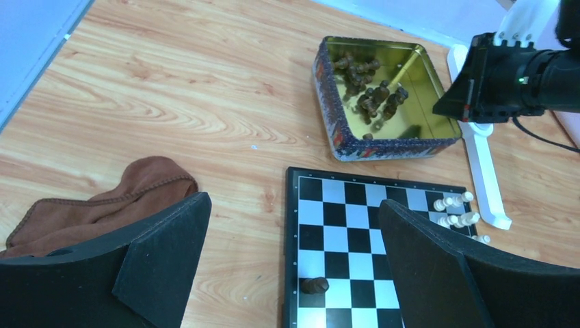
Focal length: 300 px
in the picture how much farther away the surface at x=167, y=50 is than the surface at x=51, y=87 67 mm
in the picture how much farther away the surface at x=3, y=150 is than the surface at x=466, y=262 256 mm
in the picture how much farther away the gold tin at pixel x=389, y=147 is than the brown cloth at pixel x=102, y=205 81 mm
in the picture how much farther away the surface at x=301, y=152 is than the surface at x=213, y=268 92 mm
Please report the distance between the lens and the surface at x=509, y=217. 440 mm
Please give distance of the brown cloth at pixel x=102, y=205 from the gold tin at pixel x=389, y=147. 339 mm
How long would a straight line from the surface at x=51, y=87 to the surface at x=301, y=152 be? 336 mm
